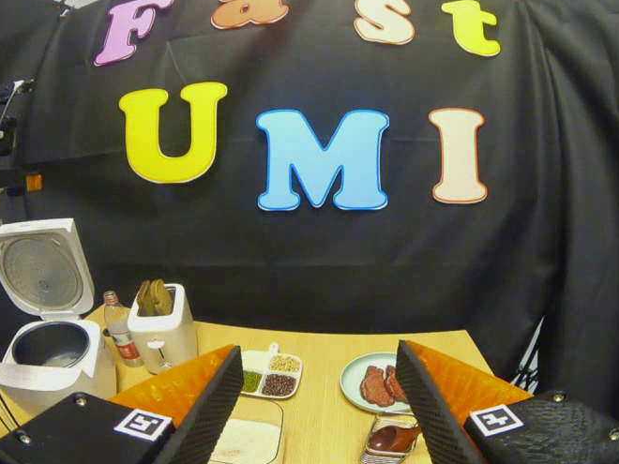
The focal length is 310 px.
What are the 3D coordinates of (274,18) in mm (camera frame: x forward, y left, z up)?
(677, 110, 710)

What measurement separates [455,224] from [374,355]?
1.527 ft

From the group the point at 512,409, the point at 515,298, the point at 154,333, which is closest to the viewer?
the point at 512,409

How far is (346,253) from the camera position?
835 millimetres

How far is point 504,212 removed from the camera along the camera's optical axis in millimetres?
773

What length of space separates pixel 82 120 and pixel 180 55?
38.7 centimetres

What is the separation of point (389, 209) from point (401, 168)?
5.21 inches

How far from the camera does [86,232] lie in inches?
31.07

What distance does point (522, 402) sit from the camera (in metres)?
0.064

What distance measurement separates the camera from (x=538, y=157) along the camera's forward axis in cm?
71.6

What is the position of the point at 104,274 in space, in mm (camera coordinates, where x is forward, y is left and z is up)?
(838, 685, -164)

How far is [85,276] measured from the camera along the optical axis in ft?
1.554

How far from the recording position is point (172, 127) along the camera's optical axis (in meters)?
0.746

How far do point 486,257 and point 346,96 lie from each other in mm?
667

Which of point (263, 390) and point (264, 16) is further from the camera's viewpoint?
point (264, 16)

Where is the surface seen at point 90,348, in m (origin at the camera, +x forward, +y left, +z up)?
(0.423, 0.417, -0.253)

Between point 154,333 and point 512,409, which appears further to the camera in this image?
point 154,333

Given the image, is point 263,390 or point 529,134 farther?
point 529,134

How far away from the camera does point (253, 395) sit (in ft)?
1.733

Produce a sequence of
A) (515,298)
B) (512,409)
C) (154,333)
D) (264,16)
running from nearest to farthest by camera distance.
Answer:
(512,409)
(154,333)
(264,16)
(515,298)

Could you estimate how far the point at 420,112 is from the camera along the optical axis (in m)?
0.741

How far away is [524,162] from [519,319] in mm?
561

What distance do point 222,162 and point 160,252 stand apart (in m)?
0.359
